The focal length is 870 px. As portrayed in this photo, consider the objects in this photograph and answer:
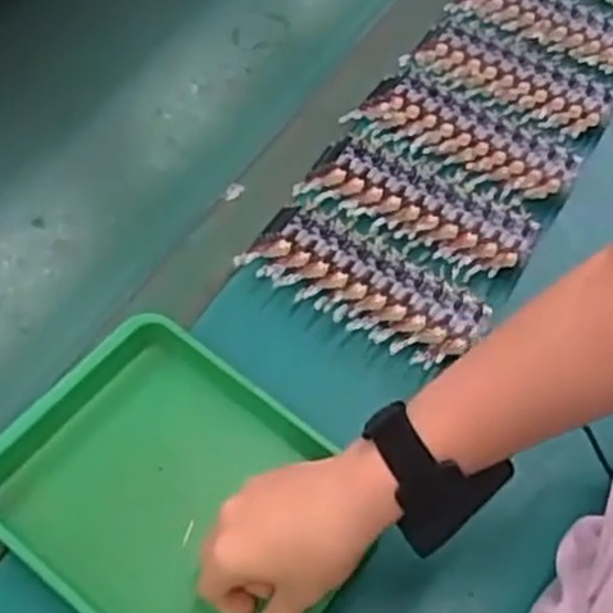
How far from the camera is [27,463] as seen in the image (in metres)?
0.552

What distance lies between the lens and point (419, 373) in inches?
23.58

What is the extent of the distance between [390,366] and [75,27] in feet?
1.772

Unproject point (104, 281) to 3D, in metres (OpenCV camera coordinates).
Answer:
(-0.152, -0.019, 0.666)

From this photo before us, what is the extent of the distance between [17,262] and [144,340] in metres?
0.139

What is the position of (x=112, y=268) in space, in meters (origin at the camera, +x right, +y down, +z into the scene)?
(-0.147, -0.029, 0.670)

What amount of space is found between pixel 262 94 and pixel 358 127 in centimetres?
11.9

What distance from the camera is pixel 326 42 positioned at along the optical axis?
0.805 meters

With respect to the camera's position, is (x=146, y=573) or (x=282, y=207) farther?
(x=282, y=207)

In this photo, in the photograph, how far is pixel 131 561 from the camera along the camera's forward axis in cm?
53.3

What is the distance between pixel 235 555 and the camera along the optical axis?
45.3cm

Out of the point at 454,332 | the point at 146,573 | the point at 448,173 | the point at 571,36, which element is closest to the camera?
the point at 146,573

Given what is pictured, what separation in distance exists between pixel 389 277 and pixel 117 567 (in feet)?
0.849

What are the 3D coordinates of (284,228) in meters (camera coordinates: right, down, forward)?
(-0.016, -0.057, 0.631)

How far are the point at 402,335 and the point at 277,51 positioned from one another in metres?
0.340

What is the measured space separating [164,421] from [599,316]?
29.9cm

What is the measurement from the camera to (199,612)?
0.522 meters

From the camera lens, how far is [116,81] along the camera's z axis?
35.99 inches

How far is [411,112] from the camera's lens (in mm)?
693

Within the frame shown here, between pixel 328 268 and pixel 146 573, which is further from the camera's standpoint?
pixel 328 268

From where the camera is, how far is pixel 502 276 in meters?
0.622

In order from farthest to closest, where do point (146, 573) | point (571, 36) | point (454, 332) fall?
point (571, 36)
point (454, 332)
point (146, 573)

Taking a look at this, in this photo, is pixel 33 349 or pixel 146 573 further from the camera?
pixel 33 349
